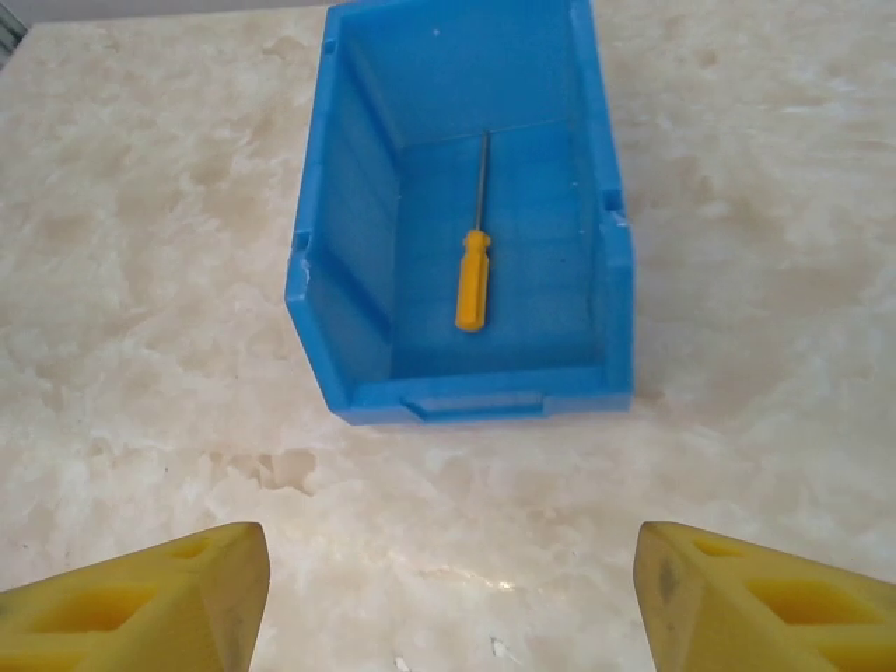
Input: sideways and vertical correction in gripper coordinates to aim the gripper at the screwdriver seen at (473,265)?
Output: right: 0.6 inches, down: 1.3 inches
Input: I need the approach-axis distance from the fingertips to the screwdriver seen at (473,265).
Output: 10.2 inches
